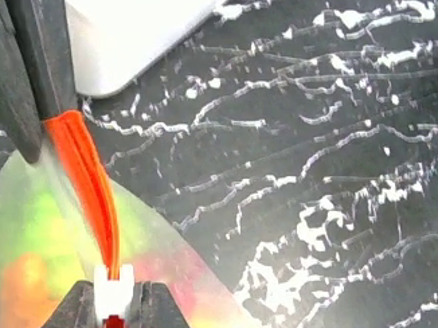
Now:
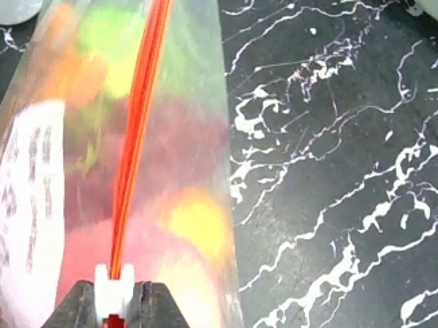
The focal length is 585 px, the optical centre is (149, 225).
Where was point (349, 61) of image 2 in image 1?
[419, 186]
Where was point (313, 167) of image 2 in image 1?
[370, 288]
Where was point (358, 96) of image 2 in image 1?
[423, 222]
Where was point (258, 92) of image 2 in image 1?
[324, 202]
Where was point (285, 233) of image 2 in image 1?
out of view
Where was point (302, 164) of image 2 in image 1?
[360, 284]
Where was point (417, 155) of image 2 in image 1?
out of view
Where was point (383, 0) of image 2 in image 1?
out of view
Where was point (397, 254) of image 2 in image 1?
out of view
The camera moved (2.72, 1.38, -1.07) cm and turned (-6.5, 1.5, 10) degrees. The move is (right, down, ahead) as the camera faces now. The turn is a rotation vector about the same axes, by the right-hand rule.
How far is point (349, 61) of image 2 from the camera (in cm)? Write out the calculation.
Same point in image 1: (419, 186)
Lens distortion: small
Without the rotation = (419, 186) rotated by (6.5, -1.5, -10) degrees = (389, 74)
Disparity in x = 389 - 349 = 40 px
Pixels from centre = 389 - 149 = 240 px
Depth = (focal length * move right - pixels from centre * move ahead) / disparity = (585 * 2.72 - 240 * (-1.07)) / 40 = (1591.2 - (-256.8)) / 40 = 1848 / 40 = 46.2 cm
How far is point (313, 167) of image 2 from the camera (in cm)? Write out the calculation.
Same point in image 1: (370, 288)
Lens distortion: small
Without the rotation = (370, 288) rotated by (6.5, -1.5, -10) degrees = (354, 184)
Disparity in x = 354 - 313 = 41 px
Pixels from centre = 354 - 149 = 205 px
Depth = (focal length * move right - pixels from centre * move ahead) / disparity = (585 * 2.72 - 205 * (-1.07)) / 41 = (1591.2 - (-219.35)) / 41 = 1810.55 / 41 = 44.2 cm
